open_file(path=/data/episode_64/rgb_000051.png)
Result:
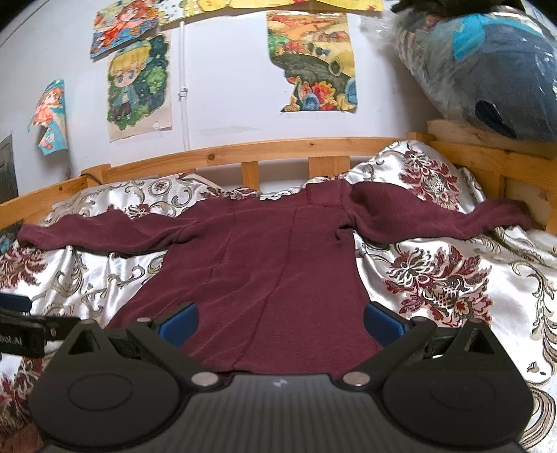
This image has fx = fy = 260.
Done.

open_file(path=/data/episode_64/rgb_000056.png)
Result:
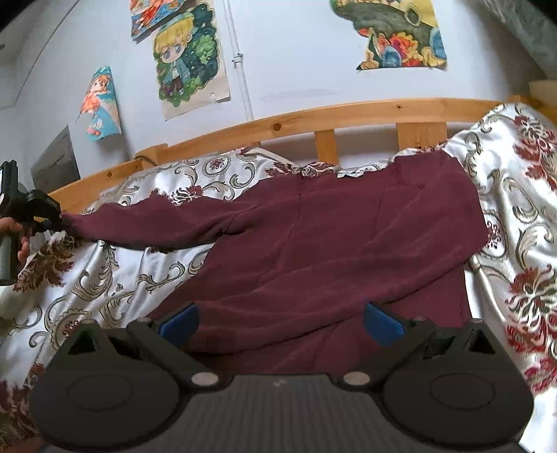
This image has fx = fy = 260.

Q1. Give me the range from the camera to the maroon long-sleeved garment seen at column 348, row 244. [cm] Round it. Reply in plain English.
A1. Its depth is about 31 centimeters.

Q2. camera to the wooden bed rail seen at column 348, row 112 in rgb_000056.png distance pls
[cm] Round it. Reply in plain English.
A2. Approximately 50 centimeters.

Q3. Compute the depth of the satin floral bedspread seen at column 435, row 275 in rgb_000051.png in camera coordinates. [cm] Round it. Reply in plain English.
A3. The satin floral bedspread seen at column 435, row 275 in rgb_000051.png sits about 31 centimeters away.

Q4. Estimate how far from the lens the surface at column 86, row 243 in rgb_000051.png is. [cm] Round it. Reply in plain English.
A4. Close to 40 centimeters.

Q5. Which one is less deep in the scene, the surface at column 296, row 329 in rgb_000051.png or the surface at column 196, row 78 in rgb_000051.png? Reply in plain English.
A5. The surface at column 296, row 329 in rgb_000051.png is the nearer one.

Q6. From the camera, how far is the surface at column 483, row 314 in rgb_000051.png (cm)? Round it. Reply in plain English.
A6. Looks like 21 centimeters.

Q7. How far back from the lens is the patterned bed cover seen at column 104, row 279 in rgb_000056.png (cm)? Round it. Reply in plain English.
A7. Around 34 centimeters.

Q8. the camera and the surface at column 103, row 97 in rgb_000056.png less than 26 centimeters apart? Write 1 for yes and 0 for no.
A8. 0

